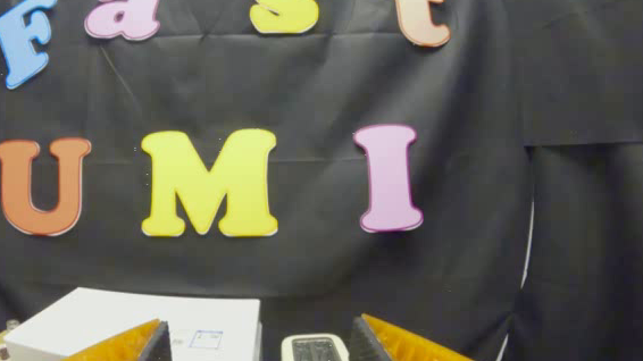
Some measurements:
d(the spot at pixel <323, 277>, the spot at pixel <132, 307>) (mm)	475
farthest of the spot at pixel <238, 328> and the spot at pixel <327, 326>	spot at pixel <327, 326>
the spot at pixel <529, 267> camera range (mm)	906
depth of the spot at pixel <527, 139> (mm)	923
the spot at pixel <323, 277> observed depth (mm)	895
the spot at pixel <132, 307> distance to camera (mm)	585
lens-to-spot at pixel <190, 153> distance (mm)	873
